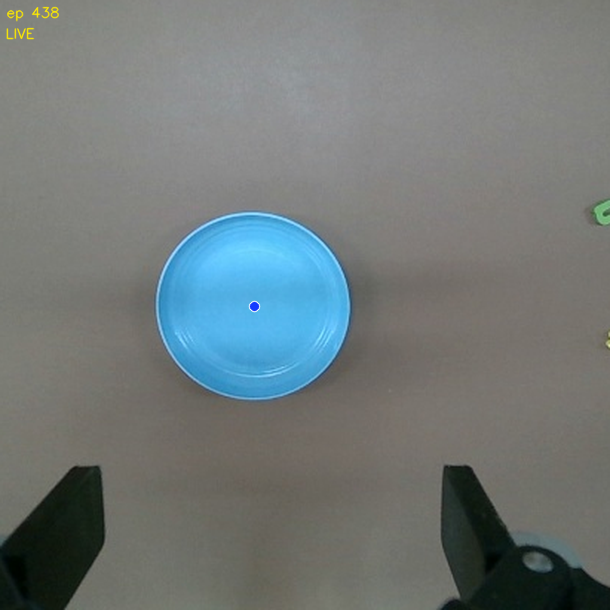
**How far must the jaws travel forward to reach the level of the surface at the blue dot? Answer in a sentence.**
The surface at the blue dot is 44.4 centimetres ahead.

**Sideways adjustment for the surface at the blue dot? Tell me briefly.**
Close to 4.9 centimetres to the left.

